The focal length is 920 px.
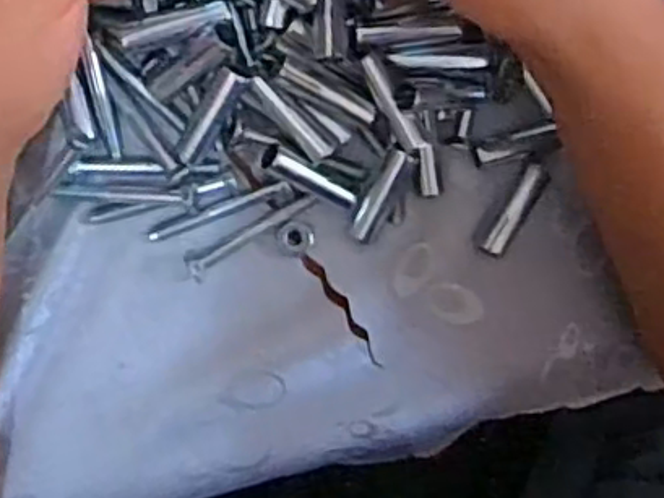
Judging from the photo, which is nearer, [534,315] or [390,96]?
[390,96]

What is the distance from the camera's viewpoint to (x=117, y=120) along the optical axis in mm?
337

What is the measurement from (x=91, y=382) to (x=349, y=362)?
0.10m

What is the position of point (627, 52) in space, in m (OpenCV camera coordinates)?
(0.086, -0.057, 0.266)

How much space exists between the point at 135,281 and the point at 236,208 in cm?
4.7

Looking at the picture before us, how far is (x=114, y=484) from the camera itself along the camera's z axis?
1.156 ft

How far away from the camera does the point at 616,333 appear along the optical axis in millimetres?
375

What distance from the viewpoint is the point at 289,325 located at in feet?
1.17

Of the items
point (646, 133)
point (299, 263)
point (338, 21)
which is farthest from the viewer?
point (299, 263)

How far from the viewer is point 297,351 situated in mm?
357

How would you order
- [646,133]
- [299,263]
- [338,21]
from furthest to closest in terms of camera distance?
1. [299,263]
2. [338,21]
3. [646,133]

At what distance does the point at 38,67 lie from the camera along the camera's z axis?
23.2cm

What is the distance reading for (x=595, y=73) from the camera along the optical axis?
271 mm

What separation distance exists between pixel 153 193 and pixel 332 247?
0.231ft

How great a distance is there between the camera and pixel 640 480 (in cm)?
57.3

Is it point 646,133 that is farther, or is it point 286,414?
point 286,414

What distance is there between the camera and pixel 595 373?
0.38 meters

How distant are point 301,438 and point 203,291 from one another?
0.07 m

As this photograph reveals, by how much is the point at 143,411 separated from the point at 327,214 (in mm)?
101

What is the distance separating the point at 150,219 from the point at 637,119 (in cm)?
17.8

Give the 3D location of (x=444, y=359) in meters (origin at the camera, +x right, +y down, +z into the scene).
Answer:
(0.044, 0.044, 0.365)

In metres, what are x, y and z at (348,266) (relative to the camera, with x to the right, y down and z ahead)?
(0.006, 0.007, 0.355)
